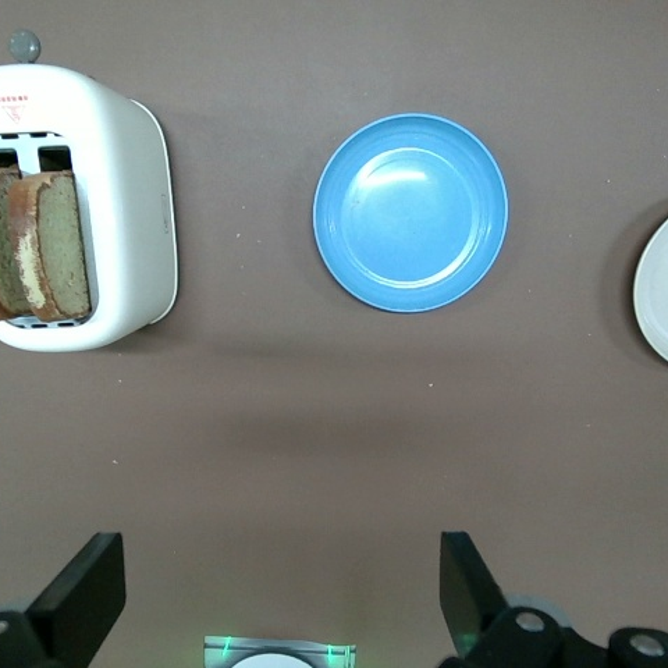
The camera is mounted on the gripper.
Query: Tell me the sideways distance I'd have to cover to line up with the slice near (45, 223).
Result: For the fingers to line up with the slice near (45, 223), the hand should shift 17 cm to the left.
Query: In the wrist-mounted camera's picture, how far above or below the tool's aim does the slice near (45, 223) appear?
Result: Aligning the fingers with the slice near (45, 223), as seen in the wrist camera, takes a vertical move of 12 cm up.
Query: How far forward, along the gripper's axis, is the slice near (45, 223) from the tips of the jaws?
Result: Depth-wise, along the approach, the slice near (45, 223) lies in front of the fingers by 21 cm.
